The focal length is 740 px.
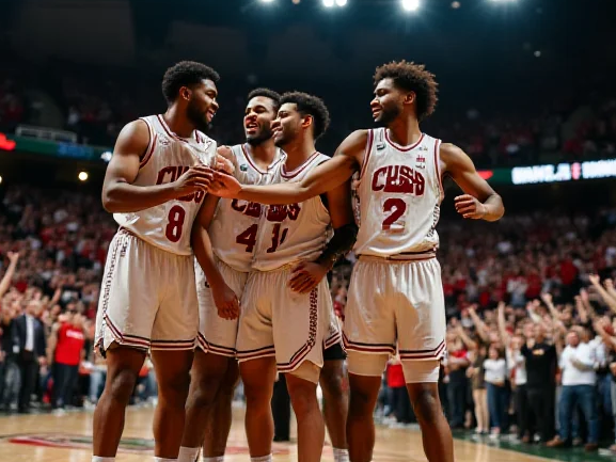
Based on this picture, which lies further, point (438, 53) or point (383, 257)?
point (438, 53)

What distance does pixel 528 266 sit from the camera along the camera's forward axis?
19.7 metres

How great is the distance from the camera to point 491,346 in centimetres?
1208

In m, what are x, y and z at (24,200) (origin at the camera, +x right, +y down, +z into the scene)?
(-8.55, -0.93, 22.24)

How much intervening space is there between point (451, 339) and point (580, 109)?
13828 mm

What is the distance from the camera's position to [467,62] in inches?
1068

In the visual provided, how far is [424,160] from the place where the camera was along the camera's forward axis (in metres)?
4.14

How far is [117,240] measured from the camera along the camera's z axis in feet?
12.7

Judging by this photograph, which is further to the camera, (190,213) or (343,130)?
(343,130)

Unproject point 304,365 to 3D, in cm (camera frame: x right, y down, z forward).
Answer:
(-2, 73, 404)

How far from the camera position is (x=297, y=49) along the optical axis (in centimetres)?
2733

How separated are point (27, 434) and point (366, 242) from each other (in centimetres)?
650

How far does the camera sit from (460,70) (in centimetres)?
2728

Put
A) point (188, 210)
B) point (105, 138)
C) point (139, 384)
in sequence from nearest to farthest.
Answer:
point (188, 210)
point (139, 384)
point (105, 138)

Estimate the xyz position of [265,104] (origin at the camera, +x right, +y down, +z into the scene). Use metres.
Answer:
(-0.27, -0.79, 4.68)

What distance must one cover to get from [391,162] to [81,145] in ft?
62.8

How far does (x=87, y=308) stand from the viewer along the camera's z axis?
1672 cm

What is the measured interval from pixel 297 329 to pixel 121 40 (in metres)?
23.7

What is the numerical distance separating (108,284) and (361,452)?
1.63 m

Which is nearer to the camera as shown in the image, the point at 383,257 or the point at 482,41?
the point at 383,257

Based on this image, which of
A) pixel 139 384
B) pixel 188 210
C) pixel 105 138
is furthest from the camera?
pixel 105 138

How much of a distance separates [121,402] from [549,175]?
63.7 ft

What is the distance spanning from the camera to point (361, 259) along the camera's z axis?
13.6 feet
